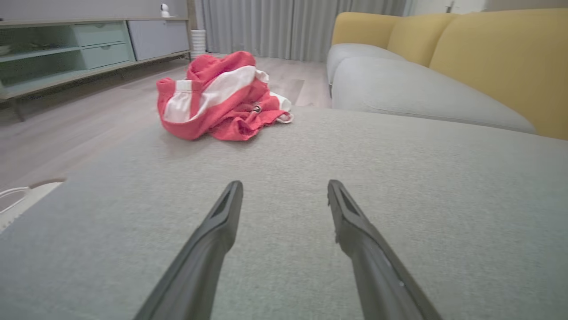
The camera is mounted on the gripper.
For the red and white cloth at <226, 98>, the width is 19.0 cm.
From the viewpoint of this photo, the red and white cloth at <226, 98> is 33.4 cm away.
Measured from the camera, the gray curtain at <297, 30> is 334.9 cm away.
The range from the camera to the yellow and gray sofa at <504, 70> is 81.5 cm.
